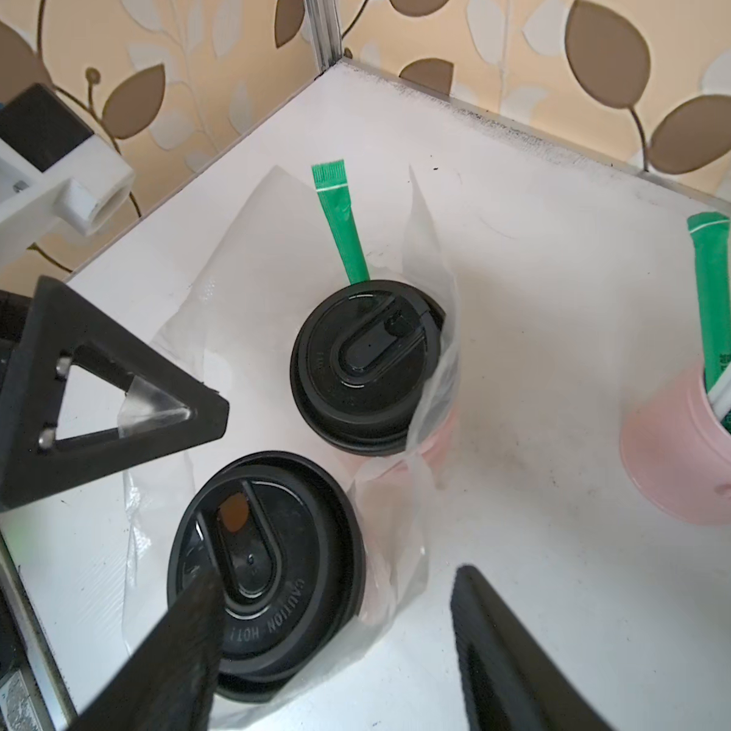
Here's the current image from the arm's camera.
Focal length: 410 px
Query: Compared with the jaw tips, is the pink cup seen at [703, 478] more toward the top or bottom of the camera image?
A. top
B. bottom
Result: A.
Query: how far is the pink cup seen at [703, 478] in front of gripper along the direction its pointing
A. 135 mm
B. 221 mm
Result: A.
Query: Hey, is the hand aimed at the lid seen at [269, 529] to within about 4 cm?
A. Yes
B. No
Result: B.
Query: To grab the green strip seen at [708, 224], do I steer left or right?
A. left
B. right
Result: B.
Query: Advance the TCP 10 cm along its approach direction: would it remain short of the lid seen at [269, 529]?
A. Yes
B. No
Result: B.
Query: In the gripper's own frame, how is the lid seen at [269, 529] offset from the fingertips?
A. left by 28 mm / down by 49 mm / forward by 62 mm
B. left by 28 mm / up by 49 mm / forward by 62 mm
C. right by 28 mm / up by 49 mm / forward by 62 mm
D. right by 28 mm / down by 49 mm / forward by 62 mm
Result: A.
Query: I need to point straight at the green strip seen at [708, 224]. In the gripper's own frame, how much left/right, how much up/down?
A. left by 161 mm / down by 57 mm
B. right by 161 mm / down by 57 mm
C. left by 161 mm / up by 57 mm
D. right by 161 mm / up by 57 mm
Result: D.
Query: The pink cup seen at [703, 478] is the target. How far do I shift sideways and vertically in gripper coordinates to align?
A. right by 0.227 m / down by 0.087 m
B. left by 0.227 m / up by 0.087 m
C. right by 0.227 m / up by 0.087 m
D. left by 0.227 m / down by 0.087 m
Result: A.
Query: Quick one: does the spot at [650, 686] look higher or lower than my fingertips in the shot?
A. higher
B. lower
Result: B.
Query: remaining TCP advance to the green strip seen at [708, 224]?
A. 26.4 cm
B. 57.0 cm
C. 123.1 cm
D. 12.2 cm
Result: D.
